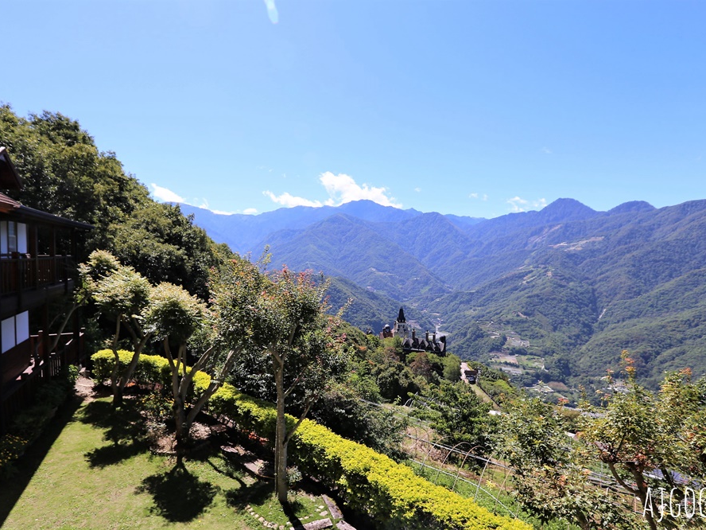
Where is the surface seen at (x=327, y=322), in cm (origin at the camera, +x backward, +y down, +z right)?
(-866, 149, -70)

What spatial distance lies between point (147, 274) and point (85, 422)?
45.1 ft

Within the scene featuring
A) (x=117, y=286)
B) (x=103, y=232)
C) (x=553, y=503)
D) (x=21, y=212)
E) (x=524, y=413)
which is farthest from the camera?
(x=103, y=232)

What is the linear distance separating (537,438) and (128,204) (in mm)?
35700

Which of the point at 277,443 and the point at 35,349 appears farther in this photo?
the point at 35,349

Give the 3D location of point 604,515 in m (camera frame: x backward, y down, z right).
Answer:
(-5.86, 4.16, 4.15)

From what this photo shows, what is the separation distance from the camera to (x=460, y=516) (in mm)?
6812

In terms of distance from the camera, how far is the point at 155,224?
88.0 ft

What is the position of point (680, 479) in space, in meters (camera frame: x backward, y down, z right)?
(-6.79, 4.09, 6.21)

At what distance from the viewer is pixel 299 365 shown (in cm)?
995

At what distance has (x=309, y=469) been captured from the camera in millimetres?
9548

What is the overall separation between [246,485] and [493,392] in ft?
192

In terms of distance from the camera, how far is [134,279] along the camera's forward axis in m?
11.5

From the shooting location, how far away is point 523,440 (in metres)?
7.26

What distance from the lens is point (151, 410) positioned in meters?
12.3

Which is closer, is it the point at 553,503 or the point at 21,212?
the point at 553,503

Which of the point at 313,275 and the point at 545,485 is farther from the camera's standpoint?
the point at 313,275

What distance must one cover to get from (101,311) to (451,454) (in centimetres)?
1595

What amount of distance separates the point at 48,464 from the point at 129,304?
4.79 meters

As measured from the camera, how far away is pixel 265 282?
8.43m

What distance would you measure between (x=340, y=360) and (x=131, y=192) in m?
36.1

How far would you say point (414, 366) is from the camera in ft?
204

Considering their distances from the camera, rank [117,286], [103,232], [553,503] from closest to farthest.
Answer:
[553,503]
[117,286]
[103,232]
